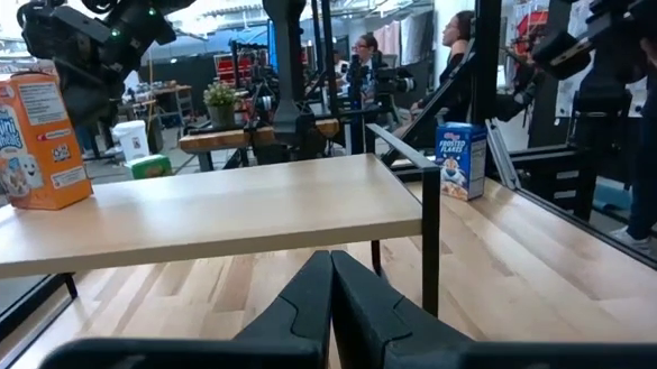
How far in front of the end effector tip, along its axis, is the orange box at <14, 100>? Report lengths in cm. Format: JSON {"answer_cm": 22.1}
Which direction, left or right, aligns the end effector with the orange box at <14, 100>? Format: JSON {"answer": "left"}
